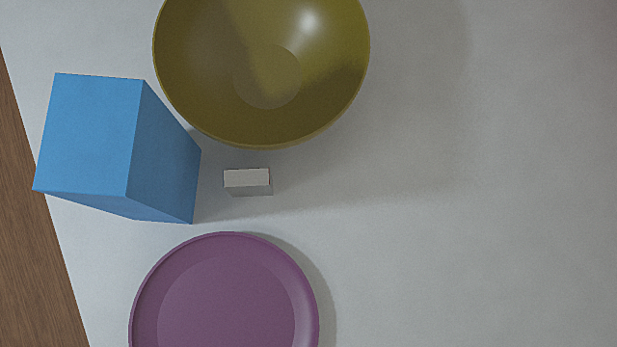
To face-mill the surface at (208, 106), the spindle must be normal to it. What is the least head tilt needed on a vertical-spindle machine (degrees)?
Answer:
approx. 39°
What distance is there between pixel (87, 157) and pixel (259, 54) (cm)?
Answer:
approx. 33.2cm
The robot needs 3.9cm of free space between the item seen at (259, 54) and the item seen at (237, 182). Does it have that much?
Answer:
nope
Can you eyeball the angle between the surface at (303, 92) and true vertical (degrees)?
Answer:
approx. 63°
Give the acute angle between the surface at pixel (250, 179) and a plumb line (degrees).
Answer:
approx. 89°
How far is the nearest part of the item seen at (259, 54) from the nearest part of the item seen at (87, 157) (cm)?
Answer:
approx. 0.8cm
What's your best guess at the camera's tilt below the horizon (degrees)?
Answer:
approx. 78°
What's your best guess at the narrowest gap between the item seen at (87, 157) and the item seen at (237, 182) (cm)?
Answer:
approx. 4.5cm
